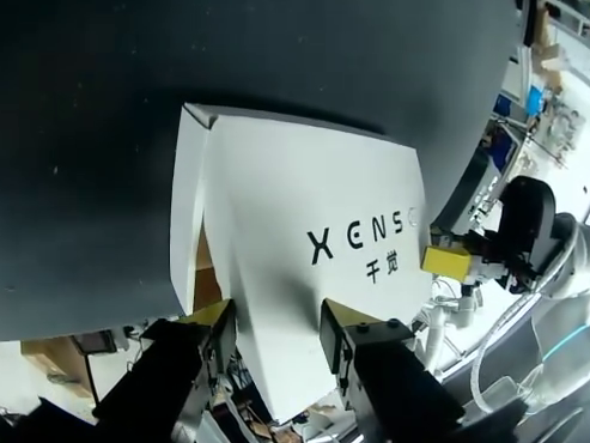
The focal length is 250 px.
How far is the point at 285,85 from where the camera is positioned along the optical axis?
14.1 cm

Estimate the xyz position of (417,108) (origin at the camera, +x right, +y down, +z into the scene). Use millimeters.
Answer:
(140, -126, 240)

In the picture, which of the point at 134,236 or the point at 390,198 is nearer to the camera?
the point at 134,236

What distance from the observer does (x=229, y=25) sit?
0.319 feet

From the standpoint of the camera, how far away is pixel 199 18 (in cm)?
8.6

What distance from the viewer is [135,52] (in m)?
0.080

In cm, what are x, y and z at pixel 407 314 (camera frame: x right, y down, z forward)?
(10.9, 8.9, 21.5)

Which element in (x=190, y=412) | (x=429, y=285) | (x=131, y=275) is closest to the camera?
(x=190, y=412)

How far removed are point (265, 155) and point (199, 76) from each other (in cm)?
5.8

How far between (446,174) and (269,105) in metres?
0.447

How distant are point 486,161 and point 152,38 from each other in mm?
1150

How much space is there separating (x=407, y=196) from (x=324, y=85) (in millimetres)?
116

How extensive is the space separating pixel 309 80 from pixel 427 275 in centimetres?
23.1

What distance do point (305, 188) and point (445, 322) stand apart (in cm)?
143.7

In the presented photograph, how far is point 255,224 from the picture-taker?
0.339 feet

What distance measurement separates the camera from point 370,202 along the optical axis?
159mm

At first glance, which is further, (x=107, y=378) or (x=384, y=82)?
(x=107, y=378)

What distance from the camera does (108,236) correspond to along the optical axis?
12.9 cm

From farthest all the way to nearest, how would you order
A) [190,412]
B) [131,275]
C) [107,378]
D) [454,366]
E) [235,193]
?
[454,366], [107,378], [131,275], [235,193], [190,412]

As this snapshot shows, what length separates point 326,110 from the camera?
17.3 cm

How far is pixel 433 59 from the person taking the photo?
0.666 feet

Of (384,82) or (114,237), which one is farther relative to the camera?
(384,82)

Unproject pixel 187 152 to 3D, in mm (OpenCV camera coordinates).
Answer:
(-54, -35, 116)
